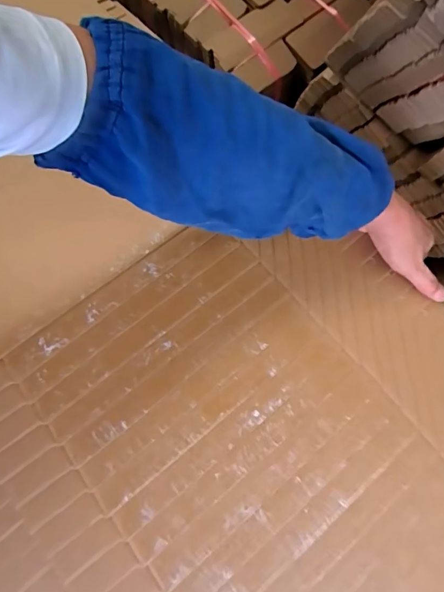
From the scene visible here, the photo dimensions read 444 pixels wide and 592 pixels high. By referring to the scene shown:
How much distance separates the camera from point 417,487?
15.44 inches

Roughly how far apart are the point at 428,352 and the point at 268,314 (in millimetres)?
161

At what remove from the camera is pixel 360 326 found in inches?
16.40

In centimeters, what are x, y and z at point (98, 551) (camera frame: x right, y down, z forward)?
(-10.6, 21.3, 37.6)

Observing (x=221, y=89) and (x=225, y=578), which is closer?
(x=221, y=89)

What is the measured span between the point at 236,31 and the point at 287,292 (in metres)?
0.892

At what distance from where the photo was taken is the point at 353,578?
1.253 ft

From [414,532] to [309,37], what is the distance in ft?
3.410

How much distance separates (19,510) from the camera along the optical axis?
0.385 metres

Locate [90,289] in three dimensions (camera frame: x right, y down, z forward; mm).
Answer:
(-136, -9, 413)

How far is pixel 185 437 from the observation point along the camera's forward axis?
0.390m

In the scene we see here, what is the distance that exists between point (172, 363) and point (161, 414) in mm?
46

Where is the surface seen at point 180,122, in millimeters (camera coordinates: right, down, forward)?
(-27, -112, 244)

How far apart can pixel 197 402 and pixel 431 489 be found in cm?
21.9

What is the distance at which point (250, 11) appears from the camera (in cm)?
97.8

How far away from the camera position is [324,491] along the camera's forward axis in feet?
1.270

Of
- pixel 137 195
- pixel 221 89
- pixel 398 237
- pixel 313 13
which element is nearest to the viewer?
pixel 221 89

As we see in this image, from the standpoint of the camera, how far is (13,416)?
0.396 metres

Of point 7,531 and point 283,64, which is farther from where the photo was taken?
point 283,64

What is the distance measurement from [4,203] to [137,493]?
40.4 centimetres

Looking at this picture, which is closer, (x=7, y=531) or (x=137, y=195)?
(x=137, y=195)

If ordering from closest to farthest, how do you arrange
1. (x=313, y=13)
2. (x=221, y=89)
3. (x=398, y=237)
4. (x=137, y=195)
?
(x=221, y=89) → (x=137, y=195) → (x=398, y=237) → (x=313, y=13)

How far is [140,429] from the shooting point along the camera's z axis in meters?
0.391
